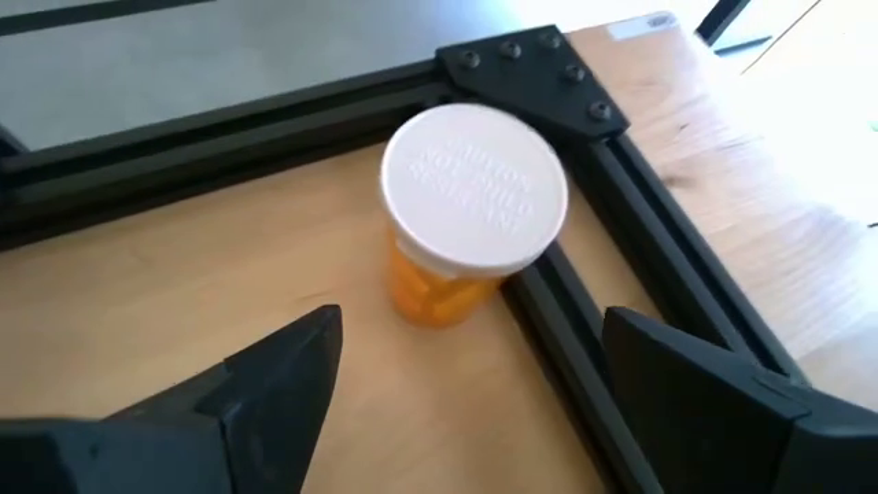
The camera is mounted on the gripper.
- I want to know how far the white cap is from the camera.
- 0.104 meters
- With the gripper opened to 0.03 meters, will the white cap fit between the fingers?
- no
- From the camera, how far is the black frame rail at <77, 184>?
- 0.138 meters
